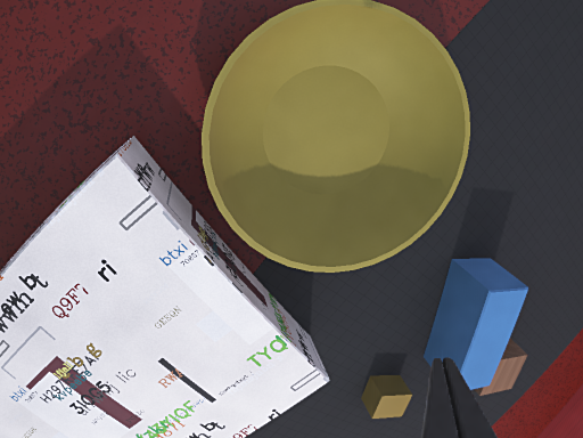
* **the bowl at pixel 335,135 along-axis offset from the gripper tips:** 114 mm
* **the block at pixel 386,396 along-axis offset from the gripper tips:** 89 mm
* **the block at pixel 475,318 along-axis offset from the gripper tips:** 95 mm
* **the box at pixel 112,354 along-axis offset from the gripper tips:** 30 mm
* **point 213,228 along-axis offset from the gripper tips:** 92 mm
